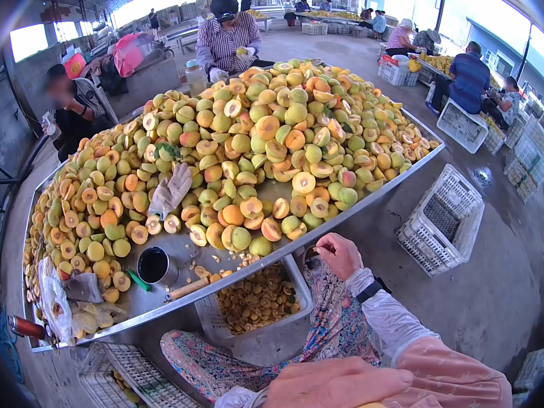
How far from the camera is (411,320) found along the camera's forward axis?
28.6 centimetres

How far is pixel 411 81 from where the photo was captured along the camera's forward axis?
5.880 feet

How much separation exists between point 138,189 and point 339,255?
0.622 m

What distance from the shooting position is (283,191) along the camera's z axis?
0.699 metres

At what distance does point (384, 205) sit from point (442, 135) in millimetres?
1159

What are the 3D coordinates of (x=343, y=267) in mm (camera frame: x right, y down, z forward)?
(147, 132, 402)

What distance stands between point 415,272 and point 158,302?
1.092 metres

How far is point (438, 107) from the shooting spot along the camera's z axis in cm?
149.9

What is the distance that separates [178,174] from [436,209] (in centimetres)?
135.1

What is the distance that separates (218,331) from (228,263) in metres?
0.296

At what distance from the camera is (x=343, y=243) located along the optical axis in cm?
41.3

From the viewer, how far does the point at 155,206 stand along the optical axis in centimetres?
56.4

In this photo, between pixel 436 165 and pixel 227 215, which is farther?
pixel 436 165

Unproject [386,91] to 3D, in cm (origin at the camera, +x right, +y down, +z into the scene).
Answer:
(130.0, -127.8, 187.0)

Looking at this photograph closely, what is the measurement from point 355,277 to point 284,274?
0.465m

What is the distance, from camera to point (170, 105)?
0.616 metres

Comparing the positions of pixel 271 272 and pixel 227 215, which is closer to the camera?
pixel 227 215

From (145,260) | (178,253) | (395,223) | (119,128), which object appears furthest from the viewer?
(395,223)

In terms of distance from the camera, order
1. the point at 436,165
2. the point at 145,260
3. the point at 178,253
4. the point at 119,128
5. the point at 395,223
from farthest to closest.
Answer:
the point at 436,165 → the point at 395,223 → the point at 119,128 → the point at 178,253 → the point at 145,260

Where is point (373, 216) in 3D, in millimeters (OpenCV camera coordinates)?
(531, 66, 1005)

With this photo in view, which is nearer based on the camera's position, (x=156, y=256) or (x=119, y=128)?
(x=156, y=256)

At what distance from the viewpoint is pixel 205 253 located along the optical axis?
0.557 m

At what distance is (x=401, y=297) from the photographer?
78.5cm
